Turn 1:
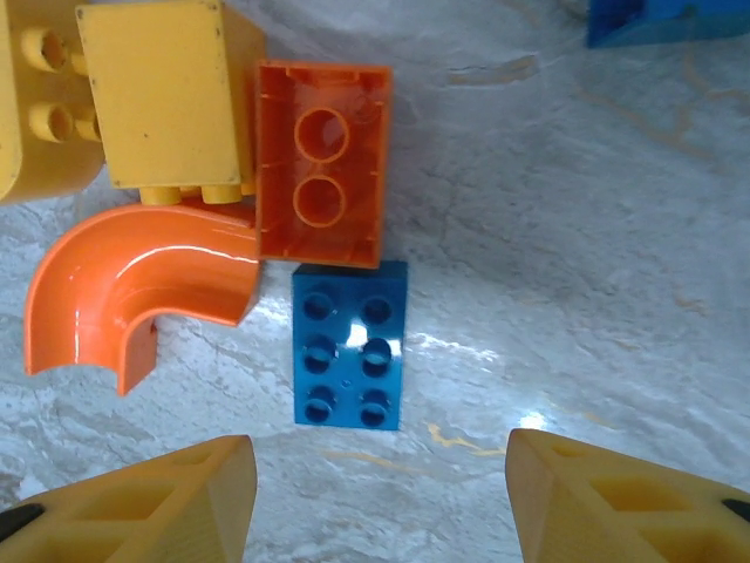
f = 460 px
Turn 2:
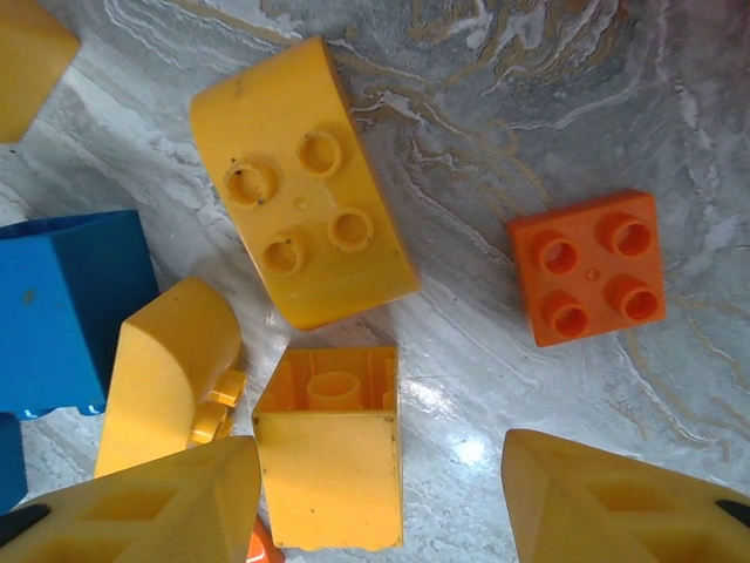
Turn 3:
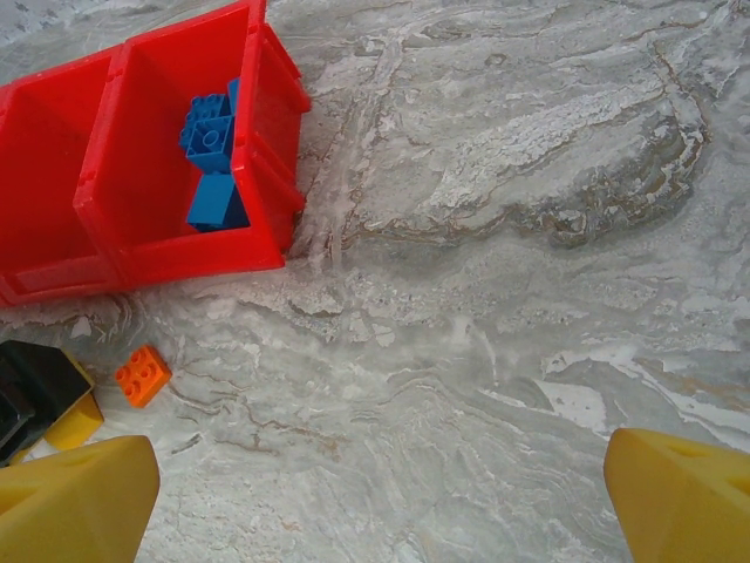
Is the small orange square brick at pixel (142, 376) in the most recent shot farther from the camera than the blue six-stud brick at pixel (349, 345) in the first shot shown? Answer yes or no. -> Yes.
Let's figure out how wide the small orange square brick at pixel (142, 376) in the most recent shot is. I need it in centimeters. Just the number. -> 3.5
